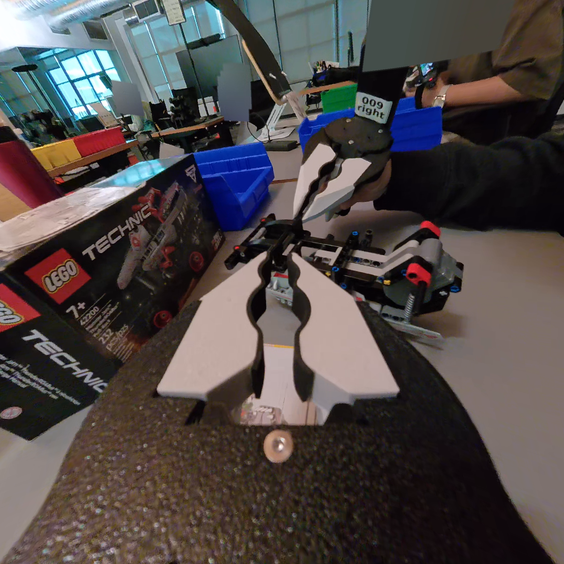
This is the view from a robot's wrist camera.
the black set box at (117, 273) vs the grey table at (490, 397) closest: The grey table
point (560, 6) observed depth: 62.9 centimeters
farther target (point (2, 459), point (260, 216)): Point (260, 216)
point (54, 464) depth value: 18.9 centimeters
